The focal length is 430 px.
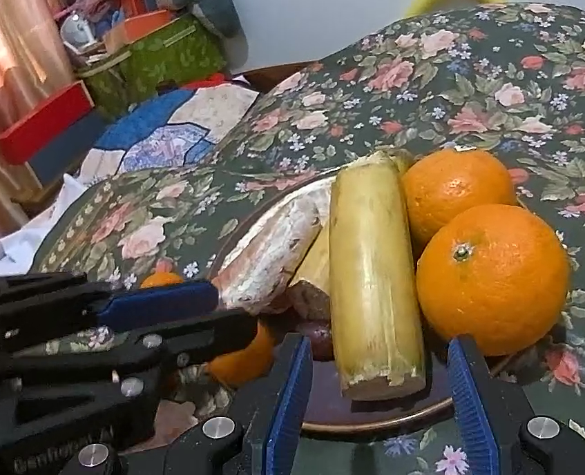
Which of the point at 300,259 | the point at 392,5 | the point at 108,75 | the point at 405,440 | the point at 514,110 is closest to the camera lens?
the point at 405,440

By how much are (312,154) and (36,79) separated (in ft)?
5.257

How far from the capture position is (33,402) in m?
0.096

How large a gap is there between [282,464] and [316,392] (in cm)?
11.6

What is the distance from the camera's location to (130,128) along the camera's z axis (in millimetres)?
1009

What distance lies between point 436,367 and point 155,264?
0.716 feet

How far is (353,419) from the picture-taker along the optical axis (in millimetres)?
164

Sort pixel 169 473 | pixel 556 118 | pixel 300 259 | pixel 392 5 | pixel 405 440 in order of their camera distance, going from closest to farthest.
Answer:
pixel 169 473
pixel 405 440
pixel 300 259
pixel 556 118
pixel 392 5

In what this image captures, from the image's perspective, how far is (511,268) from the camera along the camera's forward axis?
137 millimetres

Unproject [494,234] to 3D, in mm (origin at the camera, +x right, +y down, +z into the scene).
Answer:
(74, -1, 146)

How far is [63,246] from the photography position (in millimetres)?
445

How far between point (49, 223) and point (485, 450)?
90.2 cm

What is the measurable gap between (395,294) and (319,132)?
35.2 centimetres

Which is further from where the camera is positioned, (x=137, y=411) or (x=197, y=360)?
(x=197, y=360)

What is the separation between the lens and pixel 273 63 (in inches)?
66.55

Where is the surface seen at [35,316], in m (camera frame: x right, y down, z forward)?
(-0.111, 0.032, 0.156)

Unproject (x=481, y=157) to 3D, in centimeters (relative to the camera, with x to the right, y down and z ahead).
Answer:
(9.2, -4.0, 19.5)

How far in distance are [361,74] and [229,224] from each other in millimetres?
357

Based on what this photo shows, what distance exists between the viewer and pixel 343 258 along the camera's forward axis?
181 millimetres

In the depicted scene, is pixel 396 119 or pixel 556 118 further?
pixel 396 119

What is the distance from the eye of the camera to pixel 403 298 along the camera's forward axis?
0.164m

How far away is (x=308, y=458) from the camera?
0.548 ft
